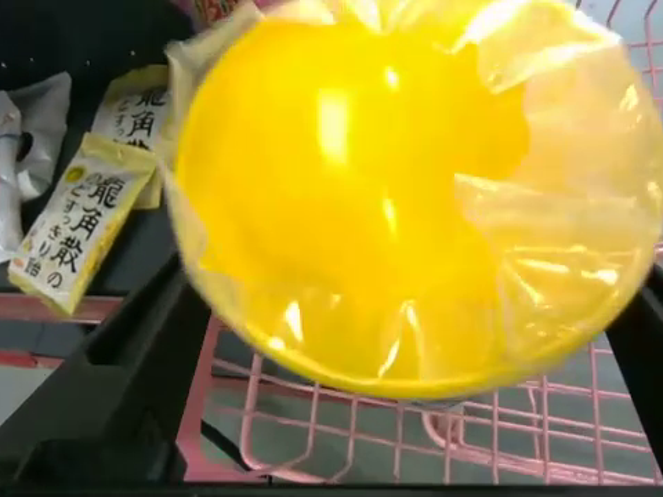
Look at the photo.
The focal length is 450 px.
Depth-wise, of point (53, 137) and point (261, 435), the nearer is point (53, 137).
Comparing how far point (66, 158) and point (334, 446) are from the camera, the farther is point (334, 446).
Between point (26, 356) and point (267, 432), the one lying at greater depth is point (26, 356).
